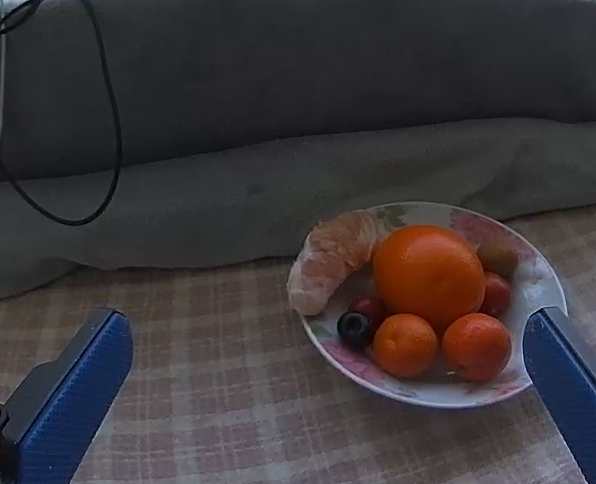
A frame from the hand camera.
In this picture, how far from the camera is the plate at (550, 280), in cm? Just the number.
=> 30.7
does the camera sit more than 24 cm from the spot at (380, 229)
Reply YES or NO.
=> YES.
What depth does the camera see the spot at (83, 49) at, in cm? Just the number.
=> 28.7
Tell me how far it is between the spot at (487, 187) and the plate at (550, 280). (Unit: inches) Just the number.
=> 4.4
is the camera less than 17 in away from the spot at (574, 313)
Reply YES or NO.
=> YES.
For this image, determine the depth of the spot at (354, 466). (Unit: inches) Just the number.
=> 9.9
